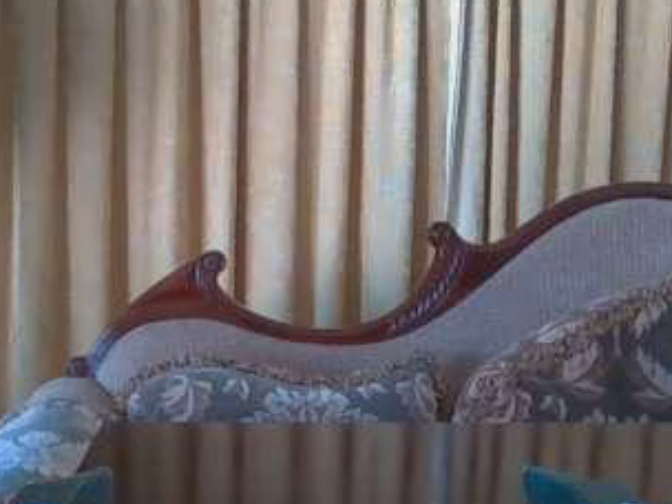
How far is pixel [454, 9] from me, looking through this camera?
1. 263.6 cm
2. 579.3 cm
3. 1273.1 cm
1
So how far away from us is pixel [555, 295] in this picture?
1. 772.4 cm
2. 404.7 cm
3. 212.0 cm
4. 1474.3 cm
3
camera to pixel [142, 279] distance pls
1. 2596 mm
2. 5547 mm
1
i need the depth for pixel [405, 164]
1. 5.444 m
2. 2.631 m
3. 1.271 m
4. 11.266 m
2
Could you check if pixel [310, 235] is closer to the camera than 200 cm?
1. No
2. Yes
1
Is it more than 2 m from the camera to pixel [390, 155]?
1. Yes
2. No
1
